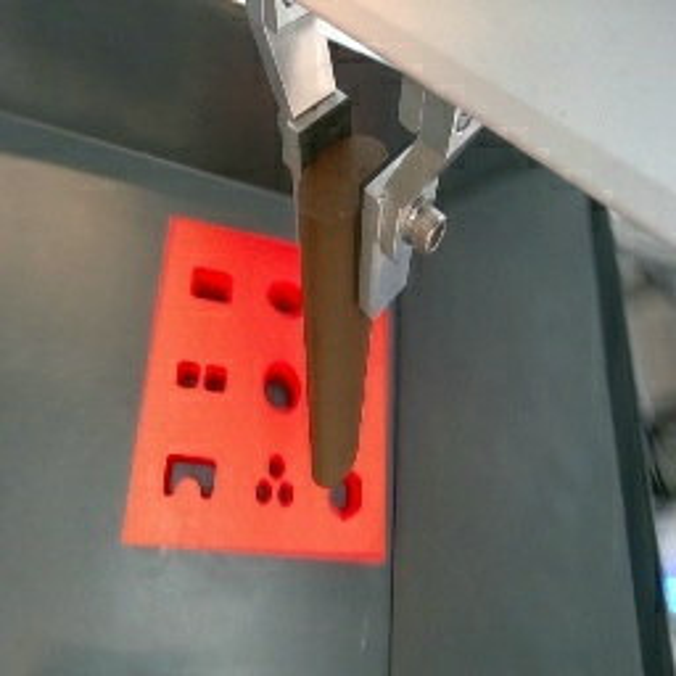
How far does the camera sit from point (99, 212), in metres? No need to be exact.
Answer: 0.44 metres
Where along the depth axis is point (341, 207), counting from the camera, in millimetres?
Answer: 118 millimetres
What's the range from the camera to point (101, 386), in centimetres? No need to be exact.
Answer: 40 centimetres
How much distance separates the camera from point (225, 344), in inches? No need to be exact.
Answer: 15 inches
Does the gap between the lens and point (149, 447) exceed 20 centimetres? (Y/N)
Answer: Y
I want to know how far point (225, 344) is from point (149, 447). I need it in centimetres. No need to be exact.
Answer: 9 centimetres
